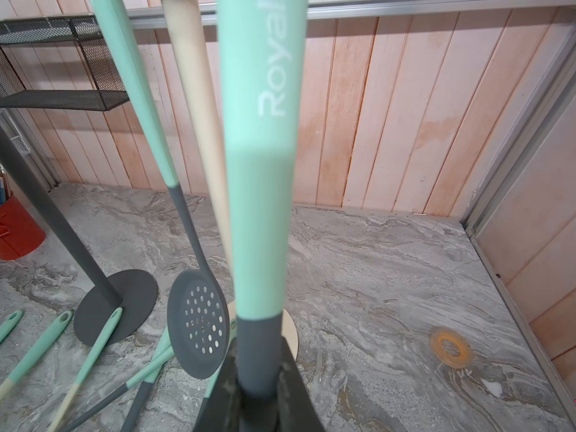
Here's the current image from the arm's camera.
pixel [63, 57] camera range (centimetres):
52
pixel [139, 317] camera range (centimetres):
40
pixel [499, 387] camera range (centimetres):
36
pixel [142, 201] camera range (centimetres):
64
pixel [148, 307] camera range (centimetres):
41
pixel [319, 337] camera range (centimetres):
39
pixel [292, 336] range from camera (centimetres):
38
